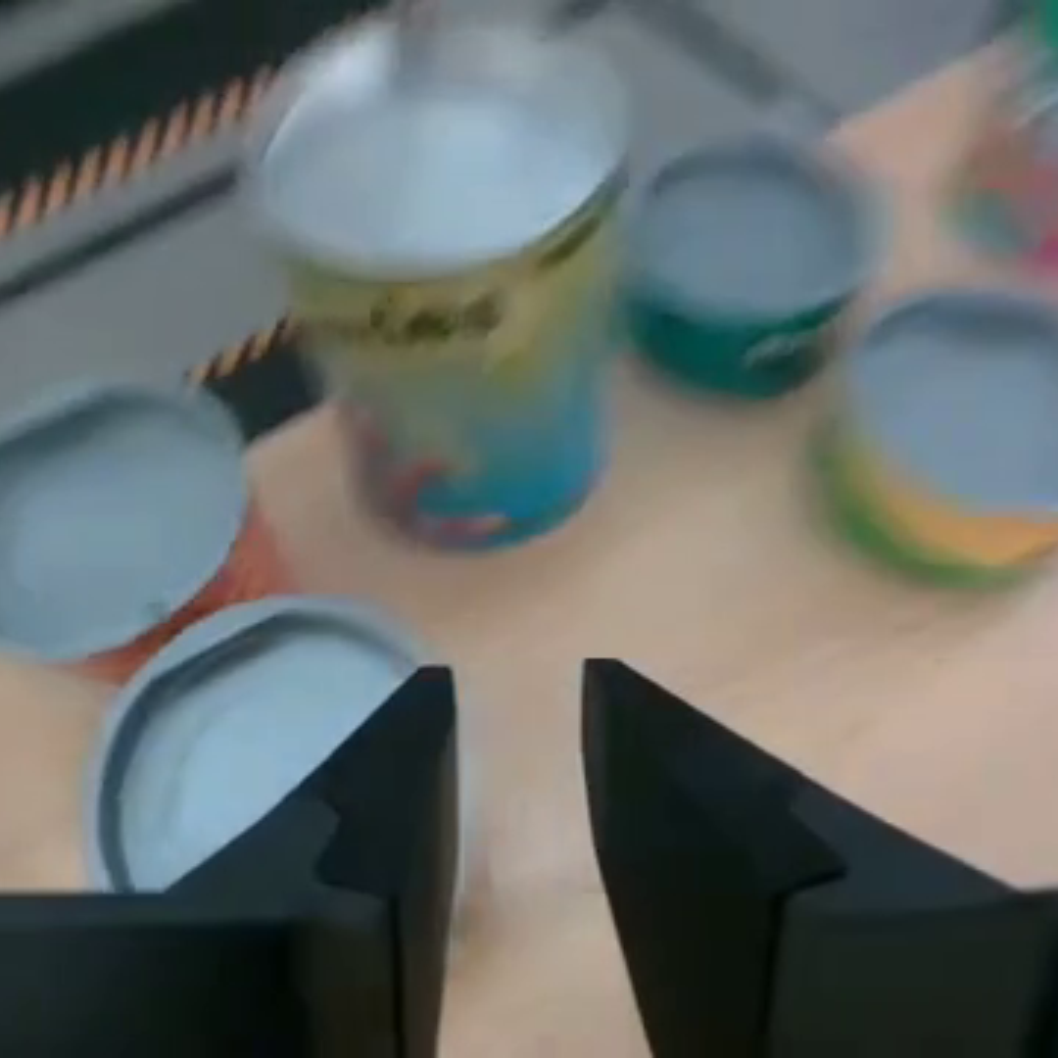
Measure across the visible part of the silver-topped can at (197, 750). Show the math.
True span ≈ 6.2 cm
Edge pixels: (85, 863), (349, 599)
Span in the image = √((349 - 85)² + (863 - 599)²) = 373 px
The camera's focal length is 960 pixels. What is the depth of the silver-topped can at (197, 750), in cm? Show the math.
Distance from the camera = focal length · true span / span in the image = 960 · 6.2 / 373 = 16.0 cm
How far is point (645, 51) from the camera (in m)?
1.638
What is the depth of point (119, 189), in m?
1.744
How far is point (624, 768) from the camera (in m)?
0.087
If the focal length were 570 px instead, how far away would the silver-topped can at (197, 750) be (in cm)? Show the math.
Distance from the camera = focal length · true span / span in the image = 570 · 6.2 / 373 = 9.5 cm
